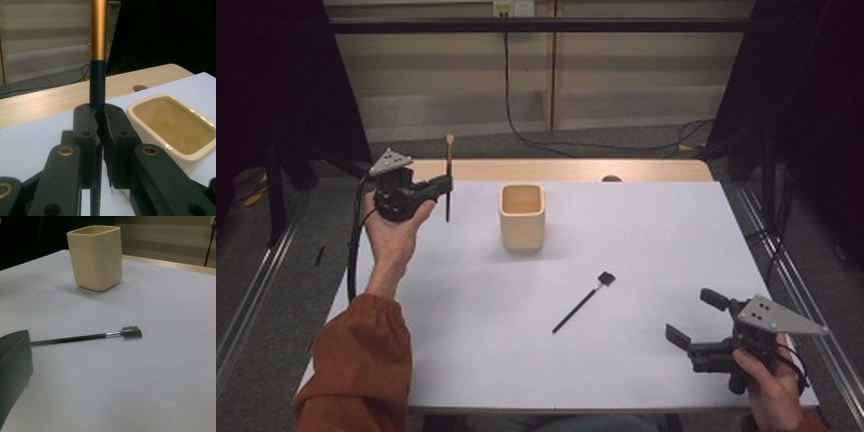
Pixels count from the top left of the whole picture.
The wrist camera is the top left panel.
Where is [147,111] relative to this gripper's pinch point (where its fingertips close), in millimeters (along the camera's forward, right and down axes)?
(138, 55, -2)

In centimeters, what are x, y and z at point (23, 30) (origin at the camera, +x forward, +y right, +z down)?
(123.9, -56.5, -52.4)

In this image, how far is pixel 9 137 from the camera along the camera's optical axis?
10.68 inches

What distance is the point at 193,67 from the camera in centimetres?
118.9

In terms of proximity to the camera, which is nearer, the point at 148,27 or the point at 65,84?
the point at 148,27

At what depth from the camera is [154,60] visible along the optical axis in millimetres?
1441

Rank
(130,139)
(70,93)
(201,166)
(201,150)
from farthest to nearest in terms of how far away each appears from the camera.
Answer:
(70,93)
(201,166)
(201,150)
(130,139)

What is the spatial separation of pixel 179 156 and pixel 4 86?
146.6 cm

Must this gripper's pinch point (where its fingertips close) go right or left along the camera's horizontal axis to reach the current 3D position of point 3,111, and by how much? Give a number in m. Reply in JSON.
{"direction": "left", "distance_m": 0.183}

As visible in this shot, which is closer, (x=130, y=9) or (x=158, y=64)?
(x=130, y=9)

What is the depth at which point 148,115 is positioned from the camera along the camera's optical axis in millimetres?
259

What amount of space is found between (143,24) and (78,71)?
2.310ft

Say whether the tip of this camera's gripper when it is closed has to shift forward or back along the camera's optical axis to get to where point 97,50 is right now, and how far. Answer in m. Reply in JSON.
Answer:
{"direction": "back", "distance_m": 0.021}

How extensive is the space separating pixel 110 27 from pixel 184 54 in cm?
76.3

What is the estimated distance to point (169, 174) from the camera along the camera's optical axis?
0.063 meters

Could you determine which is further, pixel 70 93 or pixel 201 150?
pixel 70 93

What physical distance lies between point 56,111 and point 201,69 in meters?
1.005

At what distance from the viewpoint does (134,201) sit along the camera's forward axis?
3.01 inches

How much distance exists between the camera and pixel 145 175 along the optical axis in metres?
0.065

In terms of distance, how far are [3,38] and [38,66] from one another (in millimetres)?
485

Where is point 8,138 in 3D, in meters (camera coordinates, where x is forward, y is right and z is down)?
(0.269, -0.146, 0.045)

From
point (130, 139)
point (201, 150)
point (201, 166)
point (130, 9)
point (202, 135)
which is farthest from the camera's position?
point (130, 9)

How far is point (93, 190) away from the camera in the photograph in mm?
94

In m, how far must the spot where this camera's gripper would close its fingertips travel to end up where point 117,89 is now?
0.376

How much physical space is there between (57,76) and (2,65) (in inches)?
19.11

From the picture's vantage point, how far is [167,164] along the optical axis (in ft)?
0.222

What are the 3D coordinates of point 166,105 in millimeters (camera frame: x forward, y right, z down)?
(257, 71, -3)
